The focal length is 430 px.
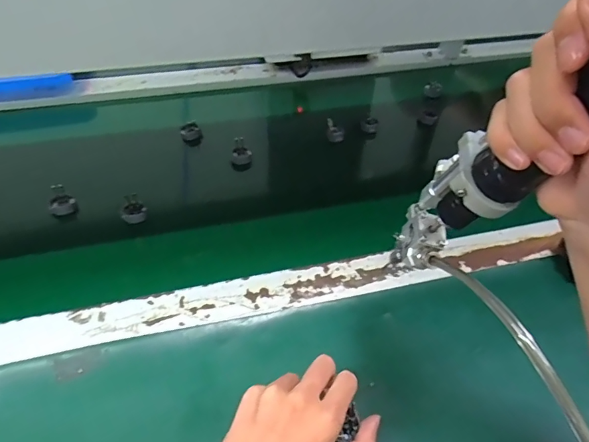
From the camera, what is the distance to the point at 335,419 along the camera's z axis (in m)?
0.302

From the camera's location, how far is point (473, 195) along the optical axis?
0.771 ft

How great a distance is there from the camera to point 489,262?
1.613 feet

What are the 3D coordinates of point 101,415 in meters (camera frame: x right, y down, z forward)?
(-0.160, 0.161, 0.360)

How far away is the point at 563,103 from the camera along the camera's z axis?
0.574 feet

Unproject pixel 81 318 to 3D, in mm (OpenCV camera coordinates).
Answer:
(-207, 95, 422)

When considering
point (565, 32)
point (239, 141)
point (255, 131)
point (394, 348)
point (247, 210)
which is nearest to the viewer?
point (565, 32)

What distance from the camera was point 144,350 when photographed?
1.295 feet

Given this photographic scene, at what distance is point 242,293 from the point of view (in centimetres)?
44.8

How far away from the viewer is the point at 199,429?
0.366 metres

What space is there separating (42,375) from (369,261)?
1.084 feet

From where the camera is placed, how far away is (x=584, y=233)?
213 mm

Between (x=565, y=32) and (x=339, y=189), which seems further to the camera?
(x=339, y=189)

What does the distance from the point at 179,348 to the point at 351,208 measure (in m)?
0.286

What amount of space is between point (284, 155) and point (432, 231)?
0.649 meters

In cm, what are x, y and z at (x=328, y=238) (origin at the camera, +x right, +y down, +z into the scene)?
(4.5, 2.3, 56.6)

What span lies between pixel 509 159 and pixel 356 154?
2.460 ft

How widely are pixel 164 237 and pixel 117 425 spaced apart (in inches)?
7.76

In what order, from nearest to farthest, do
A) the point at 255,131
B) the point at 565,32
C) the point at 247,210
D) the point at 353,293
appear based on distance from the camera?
the point at 565,32
the point at 353,293
the point at 255,131
the point at 247,210

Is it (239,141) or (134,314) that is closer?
(134,314)

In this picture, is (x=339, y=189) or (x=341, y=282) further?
(x=339, y=189)

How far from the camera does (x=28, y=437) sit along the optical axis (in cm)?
34.4

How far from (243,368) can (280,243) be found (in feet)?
0.586
